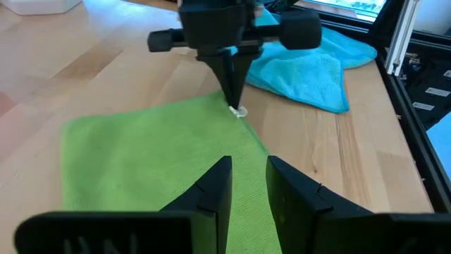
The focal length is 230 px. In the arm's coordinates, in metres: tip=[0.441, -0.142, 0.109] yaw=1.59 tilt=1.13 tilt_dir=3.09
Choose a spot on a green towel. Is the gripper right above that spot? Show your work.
Green towel: pixel (137, 154)
Where the gripper would land: (220, 245)
Gap right in the picture ~ -0.089 m
Gap up in the picture ~ 0.084 m
Picture right, in the arm's axes = (cos(yaw), sin(yaw)) = (cos(1.59), sin(1.59)) = (-0.019, 1.000)
Picture up, in the arm's axes = (-sin(yaw), cos(yaw)) = (-1.000, -0.019)
Move = gap right * picture right + gap up * picture up = -0.089 * (-0.019, 1.000) + 0.084 * (-1.000, -0.019) = (-0.082, -0.091) m
Target = tip + move = (0.441, -0.142) + (-0.082, -0.091) = (0.359, -0.233) m
Distance to move = sqrt((-0.082)**2 + (-0.091)**2) = 0.122 m
Lined up (within 0.02 m)? 0.122 >= 0.02, so no
